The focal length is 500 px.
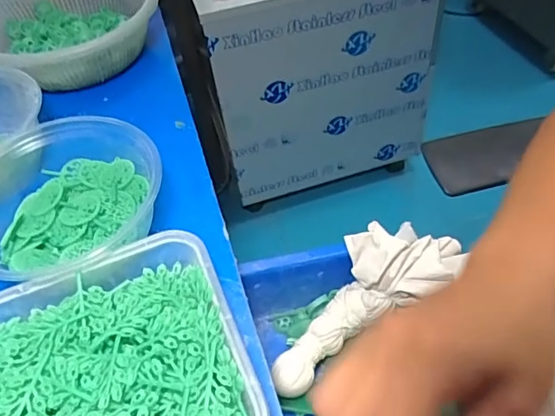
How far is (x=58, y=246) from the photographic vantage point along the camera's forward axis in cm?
34.3

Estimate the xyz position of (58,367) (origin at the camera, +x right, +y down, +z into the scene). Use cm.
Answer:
(-11.8, 8.6, 27.8)

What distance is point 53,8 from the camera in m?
0.56

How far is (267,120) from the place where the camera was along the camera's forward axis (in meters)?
1.10

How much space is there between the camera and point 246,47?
3.144ft

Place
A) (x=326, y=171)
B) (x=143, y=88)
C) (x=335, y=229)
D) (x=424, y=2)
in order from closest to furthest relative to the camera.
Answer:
(x=143, y=88), (x=424, y=2), (x=326, y=171), (x=335, y=229)

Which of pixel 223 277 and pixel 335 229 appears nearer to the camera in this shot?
pixel 223 277

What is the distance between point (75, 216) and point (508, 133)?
403 millimetres

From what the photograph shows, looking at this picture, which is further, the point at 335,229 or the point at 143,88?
the point at 335,229

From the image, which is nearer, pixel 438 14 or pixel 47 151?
pixel 47 151

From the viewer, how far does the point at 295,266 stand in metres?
0.45

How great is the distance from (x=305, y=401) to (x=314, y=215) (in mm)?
980

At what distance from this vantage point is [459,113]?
1418mm

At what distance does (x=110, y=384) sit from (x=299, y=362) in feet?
0.62

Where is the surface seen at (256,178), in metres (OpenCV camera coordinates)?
(-0.050, -0.075, 1.236)

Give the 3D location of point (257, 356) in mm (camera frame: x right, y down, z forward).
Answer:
(-12, 92, 313)

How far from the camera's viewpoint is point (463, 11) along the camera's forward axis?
190.8cm

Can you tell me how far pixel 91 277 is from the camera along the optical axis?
312mm

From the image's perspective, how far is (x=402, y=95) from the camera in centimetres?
116.2

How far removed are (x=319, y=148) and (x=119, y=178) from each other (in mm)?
883

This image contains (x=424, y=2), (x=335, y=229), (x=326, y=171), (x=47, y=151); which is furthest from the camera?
(x=335, y=229)

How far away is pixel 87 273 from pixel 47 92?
0.877 ft

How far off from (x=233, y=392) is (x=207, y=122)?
108.6 centimetres
